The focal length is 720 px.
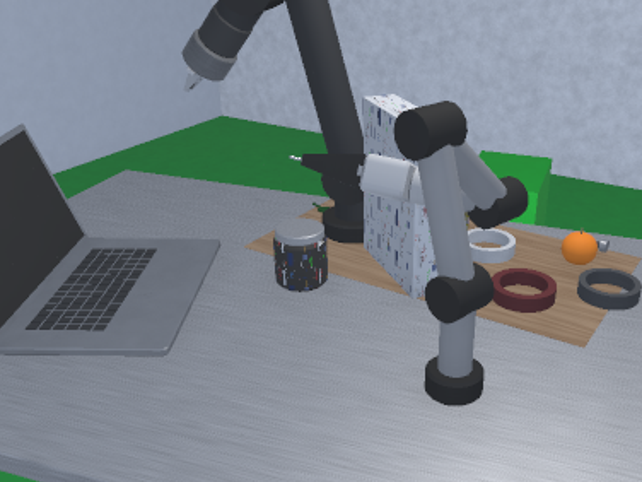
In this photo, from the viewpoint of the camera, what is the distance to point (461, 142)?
2.662ft

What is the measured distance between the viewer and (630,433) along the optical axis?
0.813m

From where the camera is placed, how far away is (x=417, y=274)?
3.625 feet

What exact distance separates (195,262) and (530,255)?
1.892ft

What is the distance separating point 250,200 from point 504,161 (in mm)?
1624

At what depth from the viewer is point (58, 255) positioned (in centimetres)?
123.7

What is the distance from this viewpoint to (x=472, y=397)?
0.870 meters

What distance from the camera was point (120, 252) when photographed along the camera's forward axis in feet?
4.199

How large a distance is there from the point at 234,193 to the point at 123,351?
60.8 cm

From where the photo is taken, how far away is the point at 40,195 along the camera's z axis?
4.069ft

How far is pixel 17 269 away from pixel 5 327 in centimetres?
10.3

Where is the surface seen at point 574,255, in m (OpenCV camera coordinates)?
(0.426, 0.024, 1.179)

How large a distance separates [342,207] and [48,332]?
0.528m

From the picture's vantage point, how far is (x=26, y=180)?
1.218 meters

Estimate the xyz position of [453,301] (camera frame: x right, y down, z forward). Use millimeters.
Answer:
(151, 69, 813)

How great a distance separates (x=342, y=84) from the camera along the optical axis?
1231mm

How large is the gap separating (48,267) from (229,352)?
379mm

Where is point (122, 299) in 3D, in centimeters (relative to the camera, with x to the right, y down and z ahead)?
(-29.8, 9.0, 112.6)
